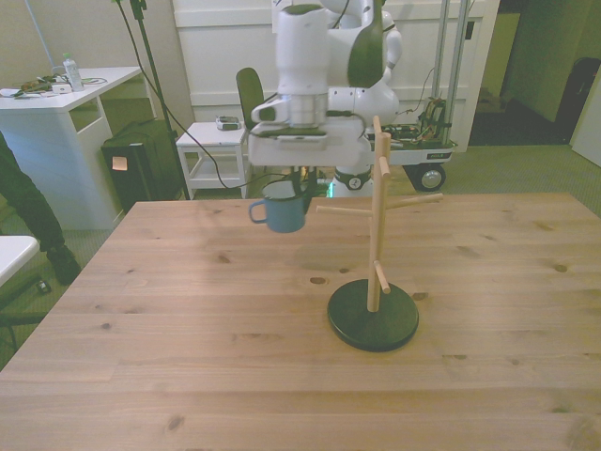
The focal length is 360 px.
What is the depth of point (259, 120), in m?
0.62
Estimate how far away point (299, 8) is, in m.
0.55
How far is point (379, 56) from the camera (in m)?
0.61
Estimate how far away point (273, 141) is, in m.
0.65
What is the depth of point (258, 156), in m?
0.66
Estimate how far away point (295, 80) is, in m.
0.58
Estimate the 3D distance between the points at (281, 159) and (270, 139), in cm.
3.9
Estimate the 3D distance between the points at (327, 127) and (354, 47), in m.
0.14
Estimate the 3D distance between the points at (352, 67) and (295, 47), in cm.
11.7
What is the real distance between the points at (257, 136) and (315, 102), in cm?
12.1
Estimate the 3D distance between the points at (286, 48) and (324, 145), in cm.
16.8
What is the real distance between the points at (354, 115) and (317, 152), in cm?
9.0
